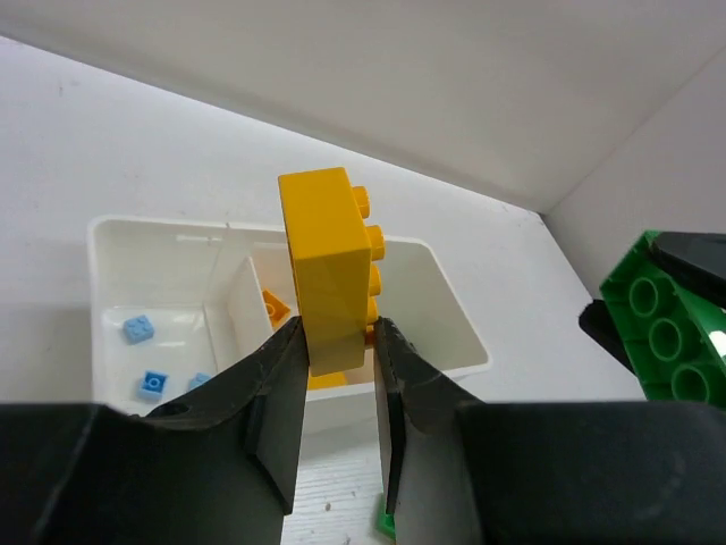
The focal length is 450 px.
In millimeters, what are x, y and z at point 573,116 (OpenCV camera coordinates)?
(346, -270, 732)

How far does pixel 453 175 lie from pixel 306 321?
28.12 inches

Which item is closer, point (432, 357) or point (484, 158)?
point (432, 357)

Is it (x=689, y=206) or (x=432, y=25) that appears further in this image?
(x=689, y=206)

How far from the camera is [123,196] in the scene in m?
0.407

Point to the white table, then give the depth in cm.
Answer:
[102,137], 44.0 cm

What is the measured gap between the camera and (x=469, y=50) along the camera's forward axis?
0.606m

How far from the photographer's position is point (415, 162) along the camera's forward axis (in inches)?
29.54

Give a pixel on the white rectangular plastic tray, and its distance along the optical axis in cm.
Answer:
[442,307], 40.8 cm

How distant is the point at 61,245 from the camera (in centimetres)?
34.8

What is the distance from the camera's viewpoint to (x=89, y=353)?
307mm

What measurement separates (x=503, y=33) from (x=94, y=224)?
56.5 centimetres

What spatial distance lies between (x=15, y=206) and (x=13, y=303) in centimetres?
9.4

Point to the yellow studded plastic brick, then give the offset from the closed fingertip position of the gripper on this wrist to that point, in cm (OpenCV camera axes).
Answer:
(330, 267), offset (-0.3, -1.9, -4.3)

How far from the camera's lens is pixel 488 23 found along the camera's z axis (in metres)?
0.579

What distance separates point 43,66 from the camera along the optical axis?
1.524 ft

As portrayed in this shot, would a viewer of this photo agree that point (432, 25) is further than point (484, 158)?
No

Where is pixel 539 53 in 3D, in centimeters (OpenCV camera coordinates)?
(24.9, -32.2, 63.0)

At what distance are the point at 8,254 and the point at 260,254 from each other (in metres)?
0.182

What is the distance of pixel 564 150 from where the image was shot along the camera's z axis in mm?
793
